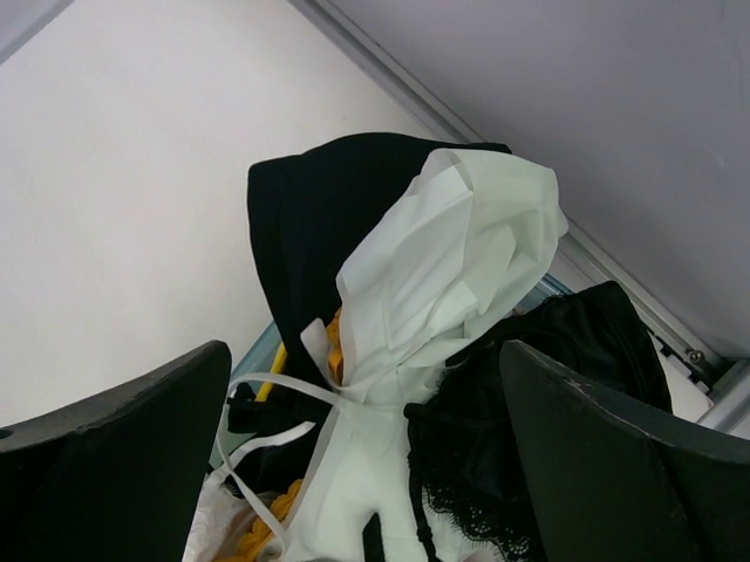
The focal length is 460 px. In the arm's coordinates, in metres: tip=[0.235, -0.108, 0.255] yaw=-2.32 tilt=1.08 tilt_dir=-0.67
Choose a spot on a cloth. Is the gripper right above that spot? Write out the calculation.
Cloth: pixel (464, 461)
Where the gripper would land: (393, 360)
Offset right in the image ≈ 0.039 m
Offset up in the image ≈ -0.054 m
Image right, in the arm's axes = (cos(yaw), sin(yaw)) = (cos(-2.32), sin(-2.32)) = (-0.681, -0.732)
Image up, in the arm's axes = (-sin(yaw), cos(yaw)) = (0.732, -0.681)
Move = offset right · image right + offset up · image up = 0.039 · (-0.681, -0.732) + (-0.054) · (0.732, -0.681) = (-0.066, 0.008) m
Goal = tip + move = (0.235, -0.108) + (-0.066, 0.008) = (0.169, -0.100) m
Length of the move = √((-0.066)² + 0.008²) = 0.066 m
Lined up (within 0.02 m)? 0.066 ≥ 0.02, so no
